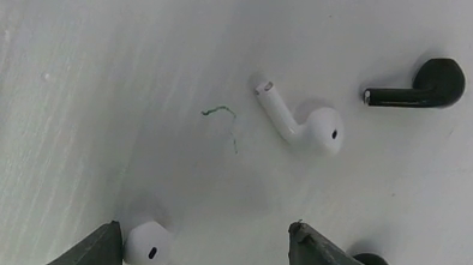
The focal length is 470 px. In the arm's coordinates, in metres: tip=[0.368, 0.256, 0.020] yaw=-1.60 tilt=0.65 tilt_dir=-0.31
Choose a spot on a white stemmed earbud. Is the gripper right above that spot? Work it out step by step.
White stemmed earbud: pixel (148, 242)
Spot straight below the gripper: (200, 223)
Offset right in the picture: about -0.018 m
Offset up in the picture: about -0.005 m
Picture right, in the arm's axes = (cos(yaw), sin(yaw)) = (cos(-1.60), sin(-1.60)) = (-0.029, -1.000)
Picture up, in the arm's axes = (-sin(yaw), cos(yaw)) = (1.000, -0.029)
Move = offset right * picture right + offset up * picture up = -0.018 * (-0.029, -1.000) + (-0.005) * (1.000, -0.029) = (-0.004, 0.018) m
Target = tip + move = (0.368, 0.256) + (-0.004, 0.018) = (0.364, 0.274) m
Length of the move = sqrt((-0.004)^2 + 0.018^2) = 0.018 m
Lined up (within 0.02 m)? 0.018 < 0.02, so yes
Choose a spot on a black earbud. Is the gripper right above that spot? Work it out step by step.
Black earbud: pixel (439, 80)
Spot straight below the gripper: (200, 223)
Offset right in the picture: about 0.077 m
Offset up in the picture: about 0.046 m
Picture right, in the arm's axes = (cos(yaw), sin(yaw)) = (cos(-1.60), sin(-1.60)) = (-0.029, -1.000)
Picture up, in the arm's axes = (-sin(yaw), cos(yaw)) = (1.000, -0.029)
Move = offset right * picture right + offset up * picture up = 0.077 * (-0.029, -1.000) + 0.046 * (1.000, -0.029) = (0.044, -0.078) m
Target = tip + move = (0.368, 0.256) + (0.044, -0.078) = (0.412, 0.178) m
Length of the move = sqrt(0.044^2 + (-0.078)^2) = 0.090 m
Lined up (within 0.02 m)? 0.090 >= 0.02, so no
